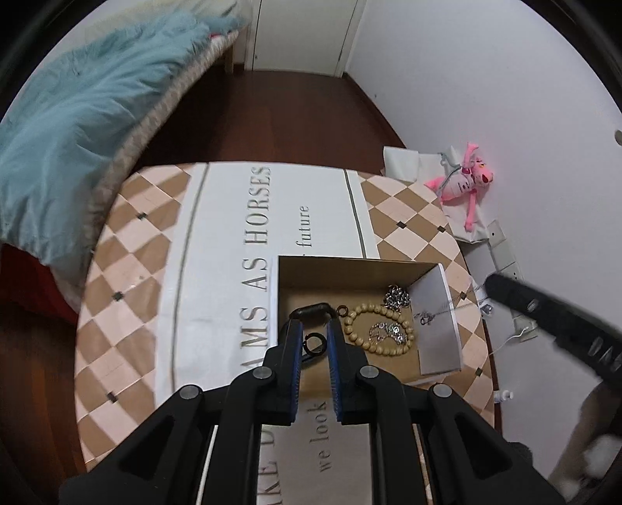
> farther from camera: the spot at <288, 436> or the spot at <407, 147>?
The spot at <407, 147>
> Work out whether the spot at <175, 297> or the spot at <347, 451> is the more distant one.
The spot at <175, 297>
> In the actual world, the spot at <407, 147> is how far from the spot at <273, 277>?
About 129.9 cm
